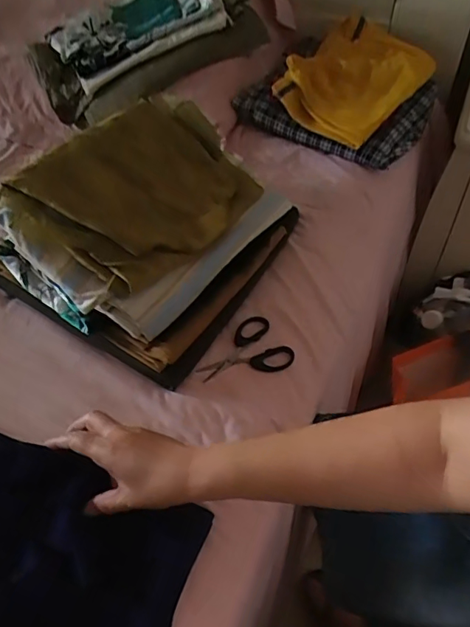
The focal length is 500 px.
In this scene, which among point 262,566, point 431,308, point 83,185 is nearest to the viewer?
point 262,566

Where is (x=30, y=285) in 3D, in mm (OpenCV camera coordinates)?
(-230, -31, 558)

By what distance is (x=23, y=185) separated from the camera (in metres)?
0.50

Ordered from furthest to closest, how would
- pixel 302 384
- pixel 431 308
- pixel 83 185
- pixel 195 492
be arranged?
pixel 431 308 → pixel 302 384 → pixel 83 185 → pixel 195 492

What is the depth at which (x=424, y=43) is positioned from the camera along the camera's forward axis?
106.9cm

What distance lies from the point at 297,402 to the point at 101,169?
0.32 meters

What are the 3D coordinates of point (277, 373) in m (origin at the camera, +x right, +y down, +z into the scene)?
(0.046, 0.068, 0.561)

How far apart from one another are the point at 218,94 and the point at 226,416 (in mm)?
486

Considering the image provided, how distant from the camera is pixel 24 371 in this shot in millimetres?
515

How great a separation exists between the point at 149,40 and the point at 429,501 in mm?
689

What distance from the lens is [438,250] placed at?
3.123 ft

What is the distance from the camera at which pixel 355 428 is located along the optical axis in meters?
0.36

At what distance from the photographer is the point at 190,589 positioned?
0.42 meters

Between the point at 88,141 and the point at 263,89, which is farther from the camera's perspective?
the point at 263,89

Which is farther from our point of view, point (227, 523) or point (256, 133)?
point (256, 133)

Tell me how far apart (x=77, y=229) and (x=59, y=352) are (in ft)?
0.45

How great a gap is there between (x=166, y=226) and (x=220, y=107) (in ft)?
1.09

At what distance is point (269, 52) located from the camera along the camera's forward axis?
85.0cm

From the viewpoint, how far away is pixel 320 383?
0.58m

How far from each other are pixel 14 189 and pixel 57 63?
343 mm

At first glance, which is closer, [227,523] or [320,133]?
[227,523]

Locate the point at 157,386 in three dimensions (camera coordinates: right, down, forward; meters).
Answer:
(-0.083, 0.078, 0.526)

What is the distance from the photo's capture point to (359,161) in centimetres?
78.4
